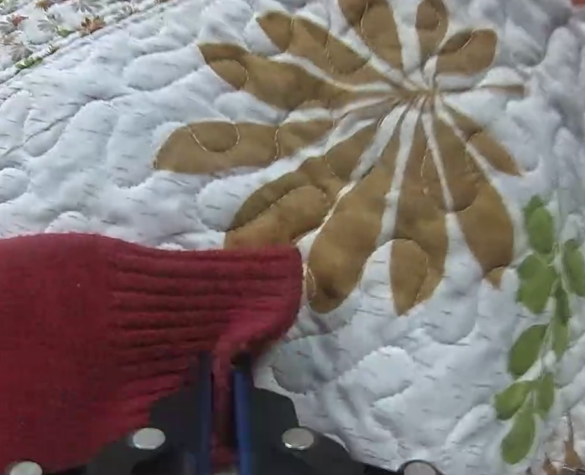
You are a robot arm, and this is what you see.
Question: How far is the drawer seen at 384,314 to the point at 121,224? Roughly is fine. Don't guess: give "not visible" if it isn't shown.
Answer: not visible

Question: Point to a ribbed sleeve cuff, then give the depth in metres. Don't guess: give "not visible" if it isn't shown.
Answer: 214,290, 0.10m

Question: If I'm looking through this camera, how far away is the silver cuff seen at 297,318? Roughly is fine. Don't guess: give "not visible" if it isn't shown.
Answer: not visible

